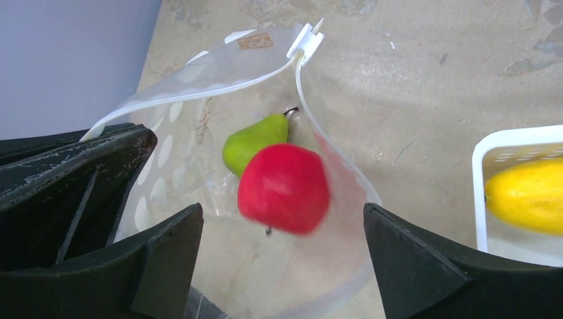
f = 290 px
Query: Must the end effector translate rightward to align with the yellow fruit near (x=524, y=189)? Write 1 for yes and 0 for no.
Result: 1
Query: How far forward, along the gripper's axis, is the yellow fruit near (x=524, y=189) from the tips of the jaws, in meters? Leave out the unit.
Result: 0.036
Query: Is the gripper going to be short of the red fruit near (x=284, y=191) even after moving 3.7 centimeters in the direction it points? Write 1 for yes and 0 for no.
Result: 1
